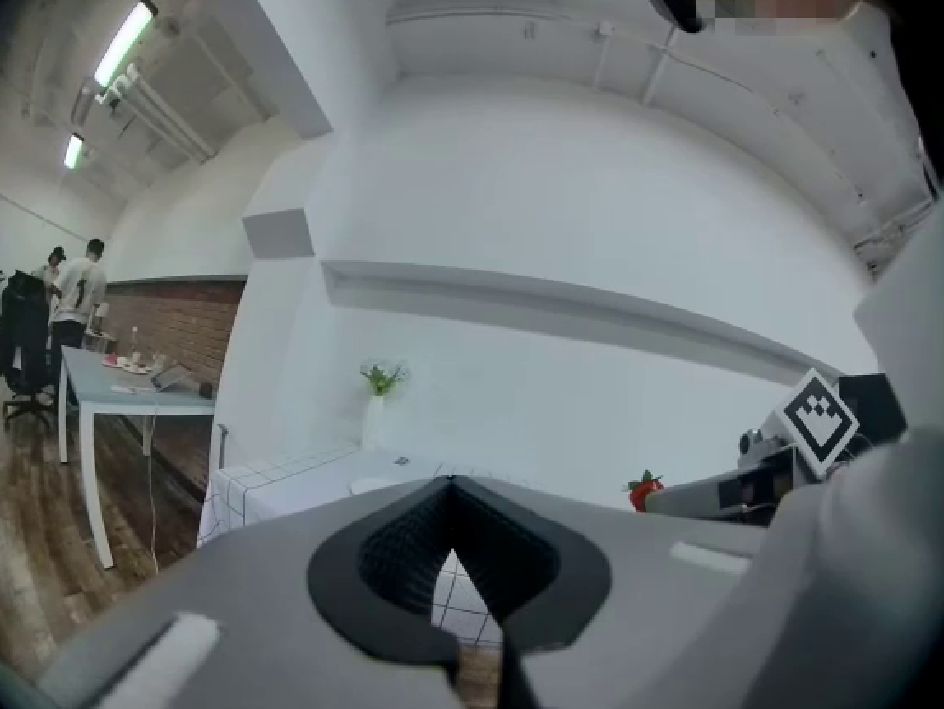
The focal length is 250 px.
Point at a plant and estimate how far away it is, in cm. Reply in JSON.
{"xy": [382, 374], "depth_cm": 86.8}
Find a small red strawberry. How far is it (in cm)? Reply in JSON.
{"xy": [642, 487], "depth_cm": 17.4}
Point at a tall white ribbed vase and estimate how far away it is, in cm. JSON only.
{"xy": [375, 412], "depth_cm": 89.5}
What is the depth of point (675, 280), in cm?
81.9
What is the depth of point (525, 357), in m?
0.986
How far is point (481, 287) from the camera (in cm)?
103.1
